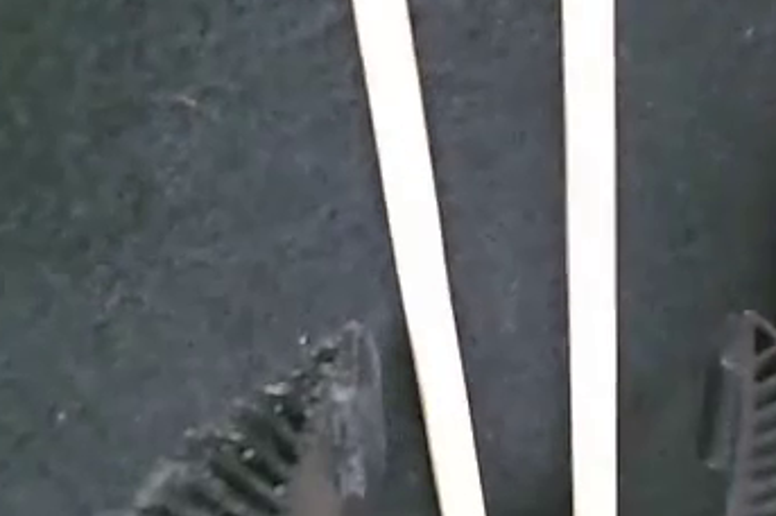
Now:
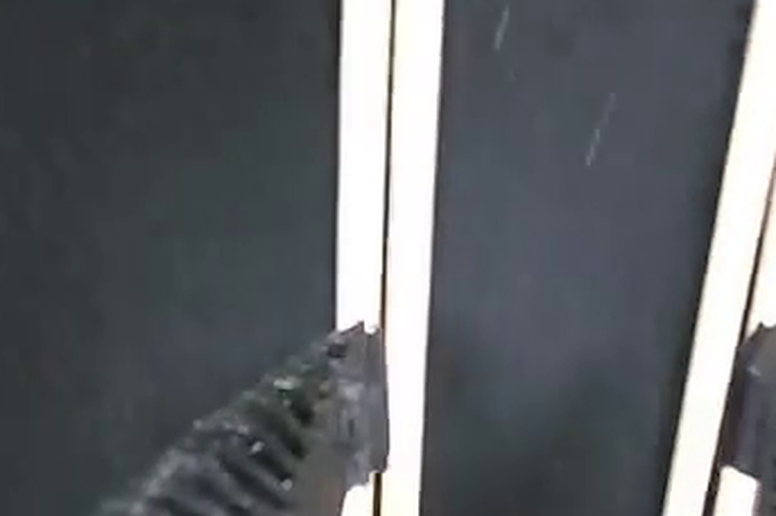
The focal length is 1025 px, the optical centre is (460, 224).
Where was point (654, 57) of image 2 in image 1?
out of view
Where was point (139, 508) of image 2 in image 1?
on the gripper
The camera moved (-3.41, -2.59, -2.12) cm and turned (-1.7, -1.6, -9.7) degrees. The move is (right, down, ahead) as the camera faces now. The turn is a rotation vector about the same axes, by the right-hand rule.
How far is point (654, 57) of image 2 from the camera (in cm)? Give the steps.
Same point in image 1: out of view, so can't triangulate
Estimated depth ≈ 13.9 cm
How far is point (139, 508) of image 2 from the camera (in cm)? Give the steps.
Same point in image 1: it moves with the camera, so can't triangulate
Estimated depth ≈ 9.6 cm
